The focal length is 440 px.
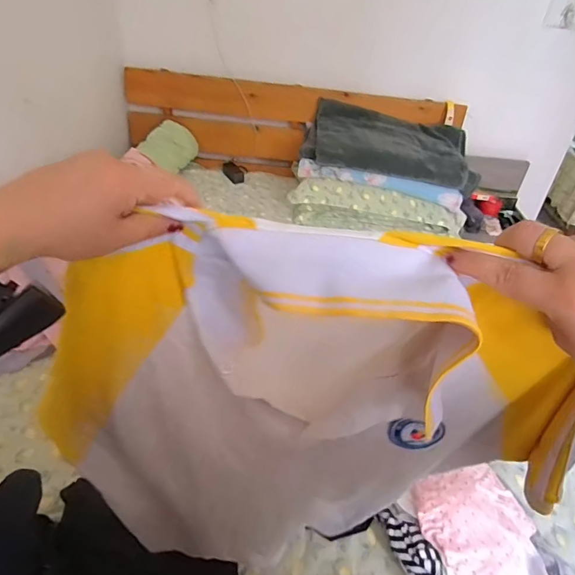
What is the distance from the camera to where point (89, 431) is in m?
0.417

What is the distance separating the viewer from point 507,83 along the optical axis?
1.859 meters

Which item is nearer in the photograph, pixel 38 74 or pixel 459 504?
pixel 459 504

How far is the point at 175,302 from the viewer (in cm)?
36.5

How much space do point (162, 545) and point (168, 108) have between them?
1.829m

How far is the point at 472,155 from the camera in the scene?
2038 millimetres

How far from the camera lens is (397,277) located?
29.0 centimetres

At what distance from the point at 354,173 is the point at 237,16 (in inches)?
31.43

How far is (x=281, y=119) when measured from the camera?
1.966 meters

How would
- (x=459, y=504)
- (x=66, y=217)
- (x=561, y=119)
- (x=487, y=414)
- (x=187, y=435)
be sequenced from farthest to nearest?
(x=561, y=119) > (x=459, y=504) > (x=187, y=435) > (x=487, y=414) > (x=66, y=217)

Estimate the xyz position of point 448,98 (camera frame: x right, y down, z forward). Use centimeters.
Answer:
(71.6, -84.4, 194.5)

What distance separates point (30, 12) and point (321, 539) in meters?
1.845

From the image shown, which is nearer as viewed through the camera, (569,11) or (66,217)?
(66,217)

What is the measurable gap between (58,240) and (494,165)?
7.102 ft

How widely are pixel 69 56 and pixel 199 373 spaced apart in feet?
6.047

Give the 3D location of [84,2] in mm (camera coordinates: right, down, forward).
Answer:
(-750, -1058, 1681)

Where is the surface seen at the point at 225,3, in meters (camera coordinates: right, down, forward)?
(-0.240, -1.114, 1.752)

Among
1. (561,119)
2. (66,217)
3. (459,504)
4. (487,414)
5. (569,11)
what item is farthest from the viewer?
(561,119)

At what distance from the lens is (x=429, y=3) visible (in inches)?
70.72

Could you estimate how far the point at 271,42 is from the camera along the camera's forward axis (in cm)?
188.6

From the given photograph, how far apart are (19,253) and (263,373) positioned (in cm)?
18.9

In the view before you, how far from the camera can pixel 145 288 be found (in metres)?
0.358

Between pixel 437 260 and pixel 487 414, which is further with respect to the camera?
pixel 487 414
